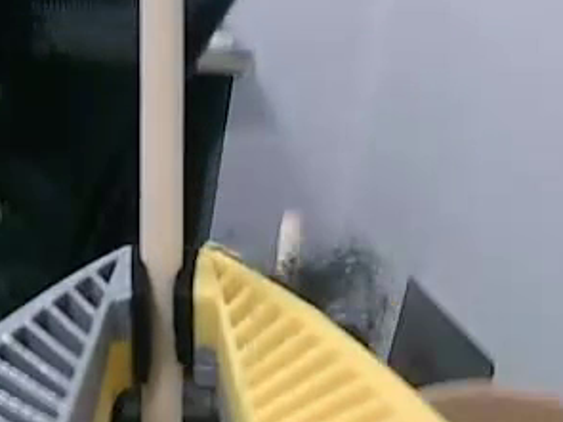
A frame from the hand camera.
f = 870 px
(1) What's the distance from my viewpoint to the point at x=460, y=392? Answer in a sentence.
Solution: Relative to the camera, the point at x=460, y=392 sits at a depth of 18.6 cm.
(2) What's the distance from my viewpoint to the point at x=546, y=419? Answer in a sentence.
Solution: Relative to the camera, the point at x=546, y=419 sits at a depth of 18.5 cm.
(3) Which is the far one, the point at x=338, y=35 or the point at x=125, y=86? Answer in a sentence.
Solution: In terms of distance to the camera, between the point at x=338, y=35 and the point at x=125, y=86 the larger belongs to the point at x=338, y=35.
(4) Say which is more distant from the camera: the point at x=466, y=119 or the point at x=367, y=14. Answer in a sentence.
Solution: From the camera's viewpoint, the farther of the point at x=466, y=119 and the point at x=367, y=14 is the point at x=367, y=14.
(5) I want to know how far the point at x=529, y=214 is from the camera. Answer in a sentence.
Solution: Seen from the camera, the point at x=529, y=214 lies at a depth of 106.7 cm.
